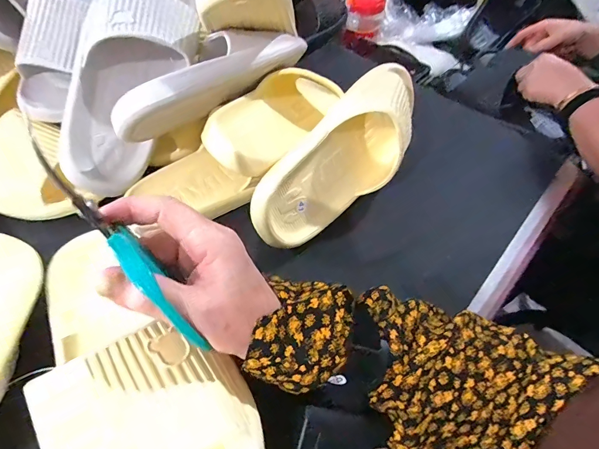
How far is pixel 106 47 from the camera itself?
0.371 metres

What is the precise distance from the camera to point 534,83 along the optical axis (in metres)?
0.654

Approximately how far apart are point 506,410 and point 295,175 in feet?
0.826

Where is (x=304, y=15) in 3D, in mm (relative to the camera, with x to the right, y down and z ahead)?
(8, -356, 628)

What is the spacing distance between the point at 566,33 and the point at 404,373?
821mm

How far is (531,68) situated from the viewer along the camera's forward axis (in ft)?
2.149

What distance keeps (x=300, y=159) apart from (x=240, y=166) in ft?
0.197

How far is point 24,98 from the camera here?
15.44 inches

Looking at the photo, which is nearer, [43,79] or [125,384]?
[125,384]

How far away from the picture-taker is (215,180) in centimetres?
41.7

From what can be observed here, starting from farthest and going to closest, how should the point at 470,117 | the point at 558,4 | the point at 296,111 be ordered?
the point at 558,4 → the point at 470,117 → the point at 296,111

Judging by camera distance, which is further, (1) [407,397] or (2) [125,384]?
(1) [407,397]

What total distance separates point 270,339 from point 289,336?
0.014 meters

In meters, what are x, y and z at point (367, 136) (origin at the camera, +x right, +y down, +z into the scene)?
(0.080, -0.103, 0.433)

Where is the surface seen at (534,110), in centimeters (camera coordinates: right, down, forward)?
(43.6, -21.1, 68.3)

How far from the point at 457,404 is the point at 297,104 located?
1.197 ft

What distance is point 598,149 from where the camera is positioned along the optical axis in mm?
537

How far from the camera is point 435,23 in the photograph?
89.0 cm

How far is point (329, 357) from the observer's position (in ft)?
0.738

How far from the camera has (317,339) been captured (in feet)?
0.749

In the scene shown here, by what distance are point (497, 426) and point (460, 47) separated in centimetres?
85.5

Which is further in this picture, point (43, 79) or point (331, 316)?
point (43, 79)

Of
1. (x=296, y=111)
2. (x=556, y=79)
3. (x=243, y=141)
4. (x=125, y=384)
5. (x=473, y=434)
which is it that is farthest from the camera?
(x=556, y=79)
